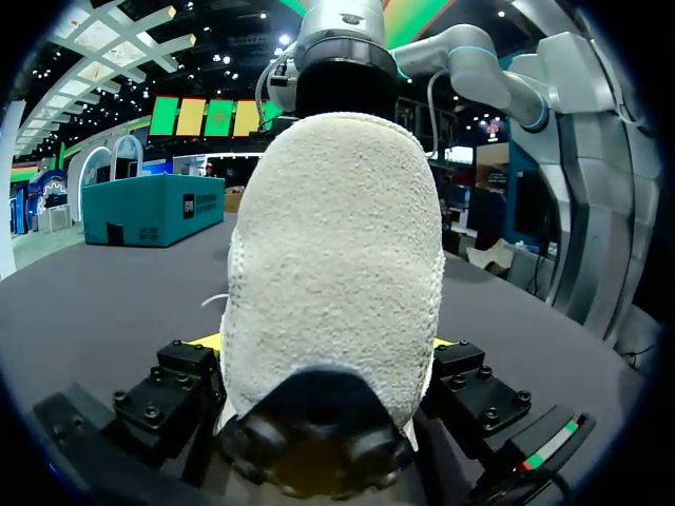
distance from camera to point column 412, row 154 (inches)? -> 2.4 inches
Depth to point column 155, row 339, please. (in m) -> 0.120 meters
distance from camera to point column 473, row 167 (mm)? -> 3520 millimeters
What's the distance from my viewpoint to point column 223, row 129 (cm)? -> 433.9 centimeters
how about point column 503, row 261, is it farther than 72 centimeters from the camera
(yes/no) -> yes
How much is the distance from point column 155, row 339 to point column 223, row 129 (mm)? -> 5744 millimeters
